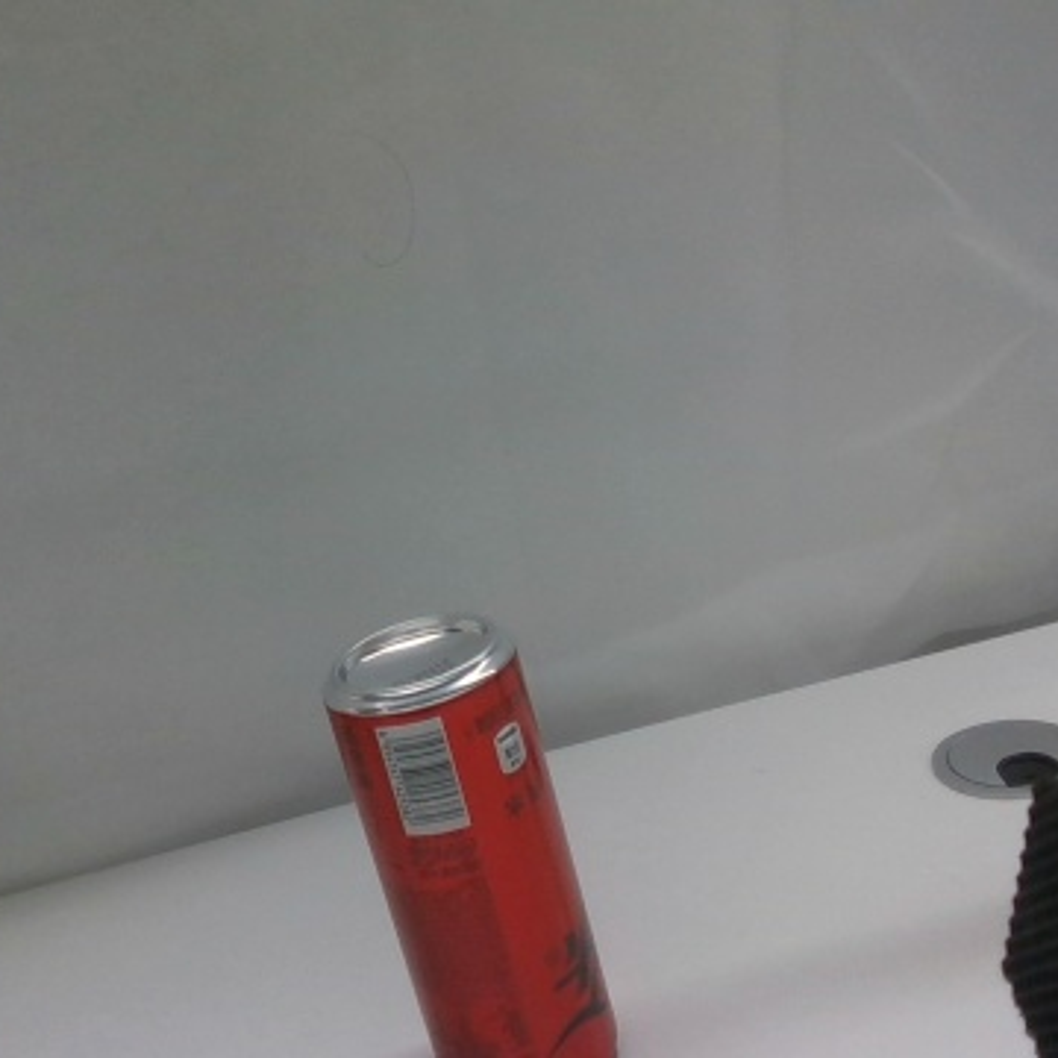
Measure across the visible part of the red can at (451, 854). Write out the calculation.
Actual span ≈ 5.1 cm
Endpoints: (380, 876), (560, 823)
Span in pixels = √((560 − 380)² + (876 − 823)²) = 188 px
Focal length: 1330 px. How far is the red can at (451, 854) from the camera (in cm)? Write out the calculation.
Distance from the camera = focal length × actual span ÷ span in pixels = 1330 × 5.1 ÷ 188 = 36.1 cm
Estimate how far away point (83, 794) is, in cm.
61.1
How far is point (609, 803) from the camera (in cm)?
54.1
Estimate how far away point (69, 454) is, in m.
0.566
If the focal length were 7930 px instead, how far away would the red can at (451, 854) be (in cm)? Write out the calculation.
Distance from the camera = focal length × actual span ÷ span in pixels = 7930 × 5.1 ÷ 188 = 215.1 cm
